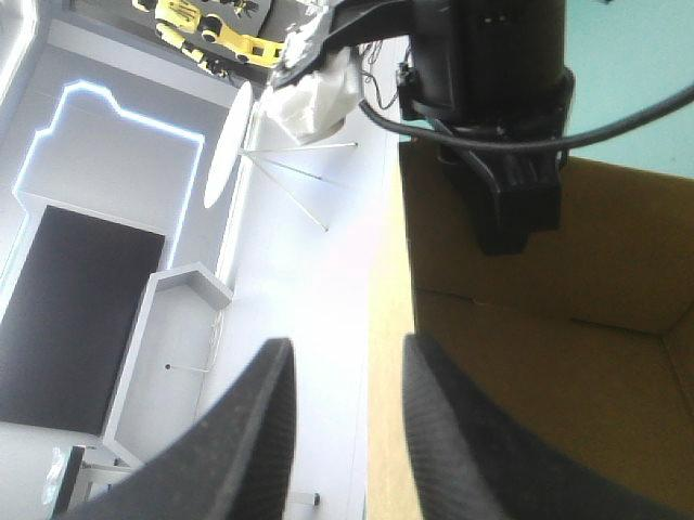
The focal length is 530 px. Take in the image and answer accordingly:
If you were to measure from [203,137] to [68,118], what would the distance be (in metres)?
1.32

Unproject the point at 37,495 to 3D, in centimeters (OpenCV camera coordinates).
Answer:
(-236.1, 203.5, 418.7)

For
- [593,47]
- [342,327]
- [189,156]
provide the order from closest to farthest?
[593,47]
[342,327]
[189,156]

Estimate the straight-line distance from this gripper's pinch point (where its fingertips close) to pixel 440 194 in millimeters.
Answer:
161

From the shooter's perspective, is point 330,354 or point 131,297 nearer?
point 330,354

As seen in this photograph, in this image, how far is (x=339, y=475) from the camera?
2.46 meters

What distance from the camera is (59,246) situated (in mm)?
5130

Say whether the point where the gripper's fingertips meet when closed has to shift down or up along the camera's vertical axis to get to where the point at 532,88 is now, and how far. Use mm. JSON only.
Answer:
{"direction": "up", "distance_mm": 92}

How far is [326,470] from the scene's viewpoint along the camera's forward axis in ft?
8.49

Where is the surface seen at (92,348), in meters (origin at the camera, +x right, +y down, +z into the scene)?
(-2.244, 1.034, 4.857)

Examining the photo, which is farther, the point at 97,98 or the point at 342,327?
the point at 97,98

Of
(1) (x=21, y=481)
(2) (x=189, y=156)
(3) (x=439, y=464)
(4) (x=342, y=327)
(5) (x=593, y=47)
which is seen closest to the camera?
(3) (x=439, y=464)

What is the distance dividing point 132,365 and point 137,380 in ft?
0.59

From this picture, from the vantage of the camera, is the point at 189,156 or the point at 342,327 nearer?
the point at 342,327

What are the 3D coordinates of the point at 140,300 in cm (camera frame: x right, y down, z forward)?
(-195.8, 65.3, 522.0)

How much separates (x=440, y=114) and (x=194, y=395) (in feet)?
17.77

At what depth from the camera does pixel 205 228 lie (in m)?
5.84

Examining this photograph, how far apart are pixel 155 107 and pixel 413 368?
623.1 centimetres

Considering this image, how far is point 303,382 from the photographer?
3162 millimetres

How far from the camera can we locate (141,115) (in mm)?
5760

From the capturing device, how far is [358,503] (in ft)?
7.39

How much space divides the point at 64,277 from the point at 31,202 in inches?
33.60

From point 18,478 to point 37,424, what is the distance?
0.43m

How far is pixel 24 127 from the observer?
5.30 m

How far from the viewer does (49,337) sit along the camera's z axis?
4752 mm

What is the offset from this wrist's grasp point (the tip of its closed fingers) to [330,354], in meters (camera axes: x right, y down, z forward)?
(-0.071, 0.635, 2.818)

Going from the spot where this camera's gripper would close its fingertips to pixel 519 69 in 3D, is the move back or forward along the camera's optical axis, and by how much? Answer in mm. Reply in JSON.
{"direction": "forward", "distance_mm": 100}
